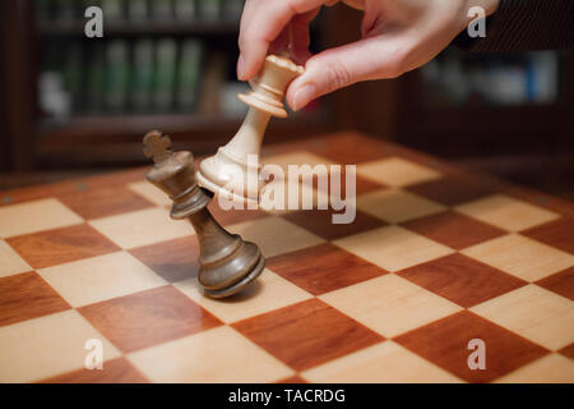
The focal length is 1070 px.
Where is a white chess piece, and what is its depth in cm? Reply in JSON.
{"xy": [249, 134], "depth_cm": 53.5}
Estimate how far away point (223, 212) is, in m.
0.637
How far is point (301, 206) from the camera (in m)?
0.647
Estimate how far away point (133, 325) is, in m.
0.505
